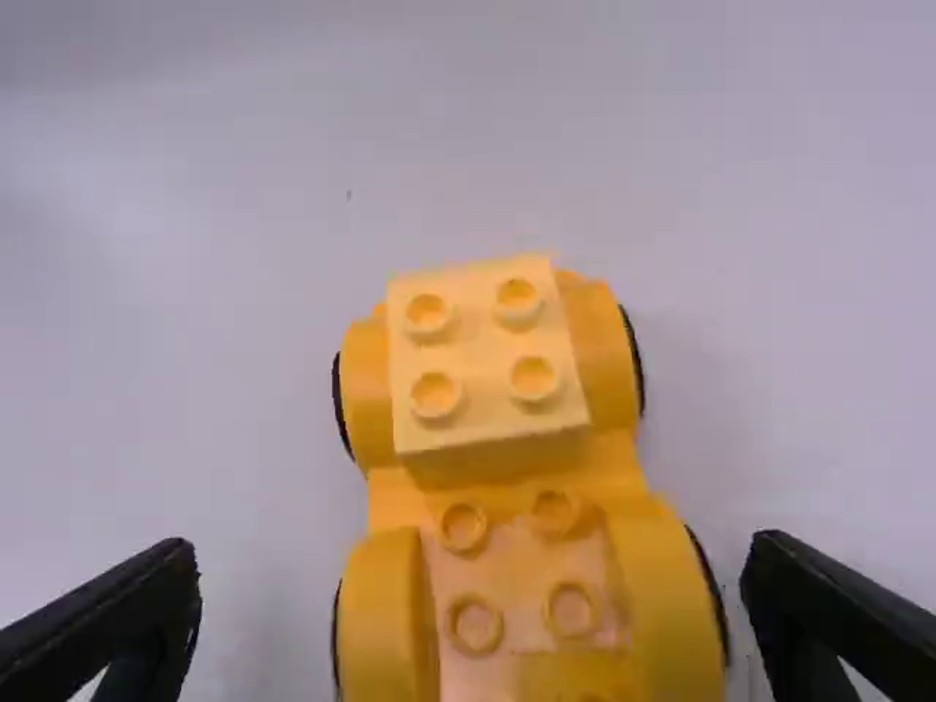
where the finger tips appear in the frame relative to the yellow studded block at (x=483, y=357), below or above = below
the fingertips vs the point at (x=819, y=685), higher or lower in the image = higher
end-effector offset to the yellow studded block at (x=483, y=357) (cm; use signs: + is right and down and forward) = (0.2, -3.0, 1.8)
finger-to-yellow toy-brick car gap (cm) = 0.8
